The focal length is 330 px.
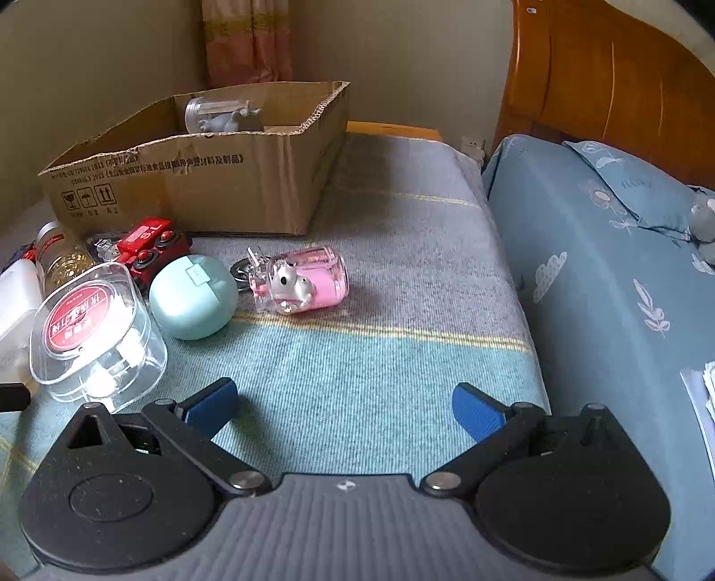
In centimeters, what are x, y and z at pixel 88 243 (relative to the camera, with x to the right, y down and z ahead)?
(-22.0, -5.4, 21.5)

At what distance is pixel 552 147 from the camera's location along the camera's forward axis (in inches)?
30.25

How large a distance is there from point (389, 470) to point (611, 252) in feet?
1.839

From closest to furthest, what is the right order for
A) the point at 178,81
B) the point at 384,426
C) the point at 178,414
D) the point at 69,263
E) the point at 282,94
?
the point at 178,414, the point at 384,426, the point at 69,263, the point at 282,94, the point at 178,81

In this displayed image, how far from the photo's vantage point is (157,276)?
17.1 centimetres

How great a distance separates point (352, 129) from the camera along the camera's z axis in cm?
39.8

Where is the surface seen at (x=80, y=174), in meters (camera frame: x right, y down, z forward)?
(-0.209, -0.104, 0.181)

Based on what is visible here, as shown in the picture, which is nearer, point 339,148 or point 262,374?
point 262,374

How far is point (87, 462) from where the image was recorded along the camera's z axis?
0.049 metres

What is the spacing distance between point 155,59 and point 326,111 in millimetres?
663

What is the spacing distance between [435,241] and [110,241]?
10.06 inches

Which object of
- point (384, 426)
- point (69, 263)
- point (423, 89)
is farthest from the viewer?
point (423, 89)

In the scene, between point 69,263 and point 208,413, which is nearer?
point 208,413

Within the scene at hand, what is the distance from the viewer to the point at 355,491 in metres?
0.054

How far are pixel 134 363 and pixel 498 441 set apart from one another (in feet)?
0.504

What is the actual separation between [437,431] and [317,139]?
196 millimetres

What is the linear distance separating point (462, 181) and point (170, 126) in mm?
384

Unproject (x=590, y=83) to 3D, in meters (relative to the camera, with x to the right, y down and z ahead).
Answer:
(0.753, -0.695, 0.646)

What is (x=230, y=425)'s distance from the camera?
0.138 meters

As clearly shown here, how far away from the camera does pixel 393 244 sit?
228 mm

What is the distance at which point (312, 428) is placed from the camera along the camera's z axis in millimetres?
140

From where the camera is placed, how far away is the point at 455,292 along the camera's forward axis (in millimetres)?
198

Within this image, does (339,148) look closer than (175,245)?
No
